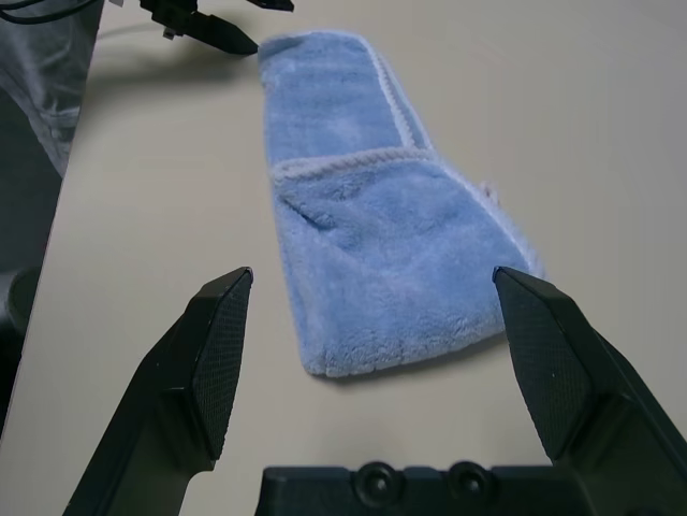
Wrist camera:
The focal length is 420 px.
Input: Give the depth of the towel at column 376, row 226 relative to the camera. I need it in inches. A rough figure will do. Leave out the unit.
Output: 9
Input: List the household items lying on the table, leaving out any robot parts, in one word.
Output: Towel
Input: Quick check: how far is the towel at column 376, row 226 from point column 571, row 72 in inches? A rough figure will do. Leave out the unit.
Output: 10
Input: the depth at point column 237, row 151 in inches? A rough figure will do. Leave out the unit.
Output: 12
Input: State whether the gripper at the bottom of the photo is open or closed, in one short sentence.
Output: The gripper is open.
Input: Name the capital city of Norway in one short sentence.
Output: The capital of Norway is Oslo.
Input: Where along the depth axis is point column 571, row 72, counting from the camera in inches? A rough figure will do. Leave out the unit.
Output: 14
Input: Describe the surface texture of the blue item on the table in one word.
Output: Fluffy
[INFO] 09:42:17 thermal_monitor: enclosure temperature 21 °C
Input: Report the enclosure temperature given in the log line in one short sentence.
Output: The enclosure temperature is 21 °C.
